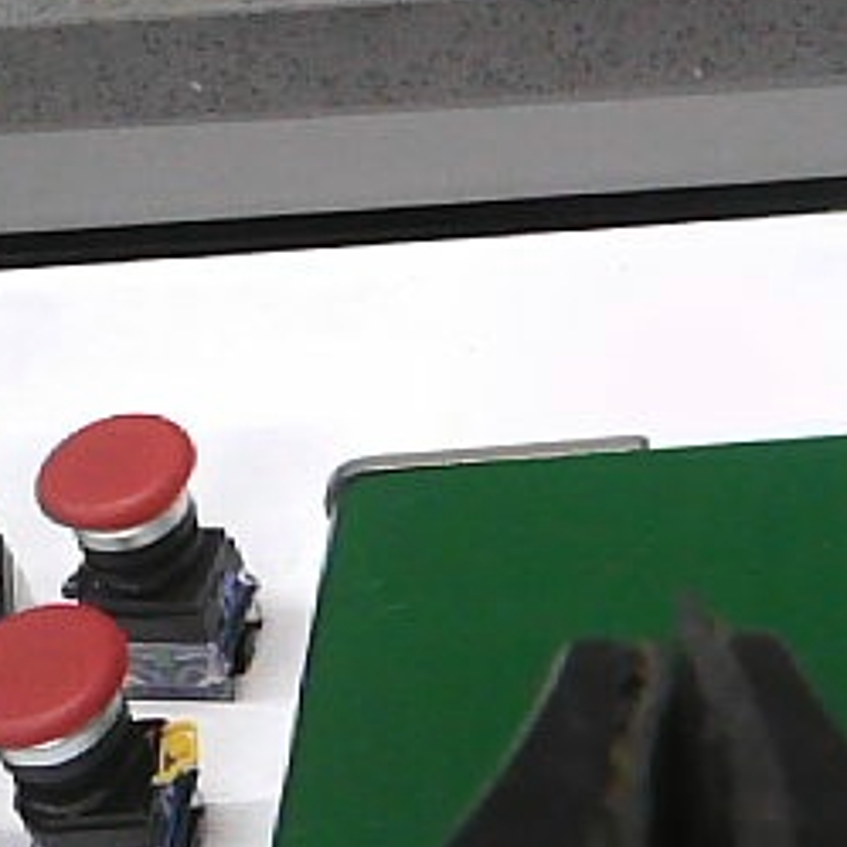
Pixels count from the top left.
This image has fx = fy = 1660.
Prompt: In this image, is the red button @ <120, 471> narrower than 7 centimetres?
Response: Yes.

